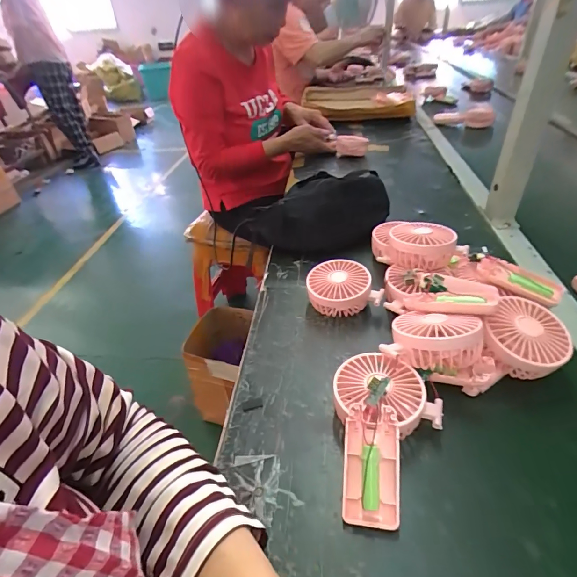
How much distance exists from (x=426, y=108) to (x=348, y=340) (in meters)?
1.405

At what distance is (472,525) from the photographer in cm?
30.0

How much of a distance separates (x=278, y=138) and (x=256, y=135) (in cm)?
6.5

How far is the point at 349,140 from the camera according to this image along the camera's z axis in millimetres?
957

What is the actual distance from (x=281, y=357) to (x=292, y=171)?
617 millimetres

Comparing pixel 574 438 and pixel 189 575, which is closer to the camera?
pixel 189 575

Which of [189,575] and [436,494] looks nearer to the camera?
[189,575]

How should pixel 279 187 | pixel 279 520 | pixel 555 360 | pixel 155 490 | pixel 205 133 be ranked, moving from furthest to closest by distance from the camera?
pixel 279 187 → pixel 205 133 → pixel 555 360 → pixel 279 520 → pixel 155 490

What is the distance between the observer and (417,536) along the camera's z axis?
0.964ft

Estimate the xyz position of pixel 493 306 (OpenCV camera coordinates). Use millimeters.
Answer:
(210, 18, 368)

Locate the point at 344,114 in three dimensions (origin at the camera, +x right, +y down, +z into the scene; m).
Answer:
(0.182, -0.567, 1.168)

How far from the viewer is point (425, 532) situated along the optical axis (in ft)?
0.968

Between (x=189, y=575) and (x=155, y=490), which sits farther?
(x=155, y=490)

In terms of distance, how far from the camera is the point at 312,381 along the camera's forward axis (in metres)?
0.421

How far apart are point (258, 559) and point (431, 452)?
196 mm

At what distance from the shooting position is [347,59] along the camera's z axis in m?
1.697

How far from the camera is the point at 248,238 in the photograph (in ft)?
3.479

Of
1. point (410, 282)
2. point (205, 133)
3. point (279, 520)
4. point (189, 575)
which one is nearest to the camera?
point (189, 575)

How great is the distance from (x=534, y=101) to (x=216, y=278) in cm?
115.1

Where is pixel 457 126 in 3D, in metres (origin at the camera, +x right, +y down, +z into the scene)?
(0.550, -0.527, 1.169)

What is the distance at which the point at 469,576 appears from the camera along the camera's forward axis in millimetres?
272

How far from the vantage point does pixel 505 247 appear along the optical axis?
62.8cm

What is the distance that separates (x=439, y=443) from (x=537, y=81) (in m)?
0.541
